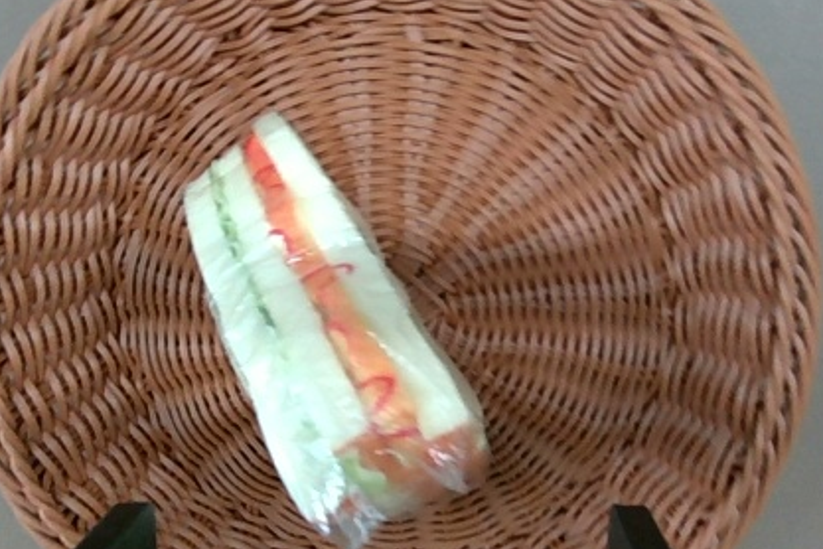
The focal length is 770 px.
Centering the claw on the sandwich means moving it 1.9 centimetres to the left and 2.9 centimetres up.
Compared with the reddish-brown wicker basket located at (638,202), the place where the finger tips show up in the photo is lower.
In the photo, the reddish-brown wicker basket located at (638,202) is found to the right of the gripper.
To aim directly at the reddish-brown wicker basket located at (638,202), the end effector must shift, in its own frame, up.
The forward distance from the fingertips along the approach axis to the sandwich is 4.8 centimetres.
